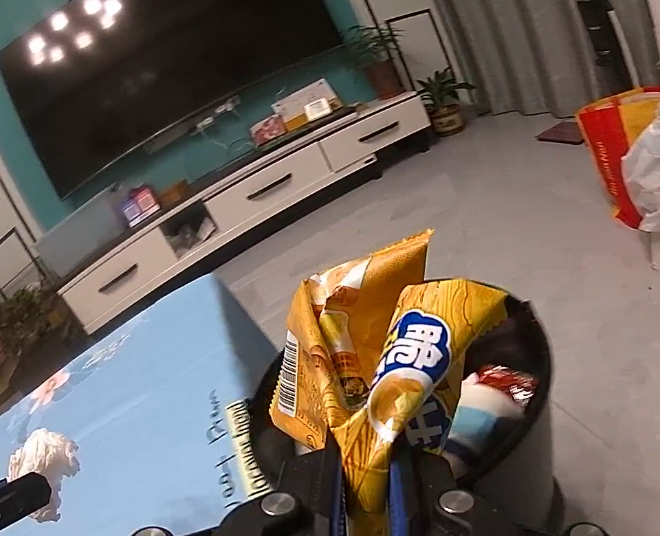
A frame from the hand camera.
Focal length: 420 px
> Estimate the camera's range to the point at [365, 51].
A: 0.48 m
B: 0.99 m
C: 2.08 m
C: 2.08 m
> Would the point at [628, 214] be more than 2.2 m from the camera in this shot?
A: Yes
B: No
B: No
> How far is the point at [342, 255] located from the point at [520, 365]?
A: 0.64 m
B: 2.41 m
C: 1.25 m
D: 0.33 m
C: 1.25 m
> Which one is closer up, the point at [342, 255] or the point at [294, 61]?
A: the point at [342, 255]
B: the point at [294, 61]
A: the point at [342, 255]
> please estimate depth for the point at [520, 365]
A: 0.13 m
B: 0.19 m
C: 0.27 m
C: 0.27 m
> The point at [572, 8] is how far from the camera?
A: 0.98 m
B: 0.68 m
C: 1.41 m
C: 1.41 m
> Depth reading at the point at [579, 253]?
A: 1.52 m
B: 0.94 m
B: 0.94 m
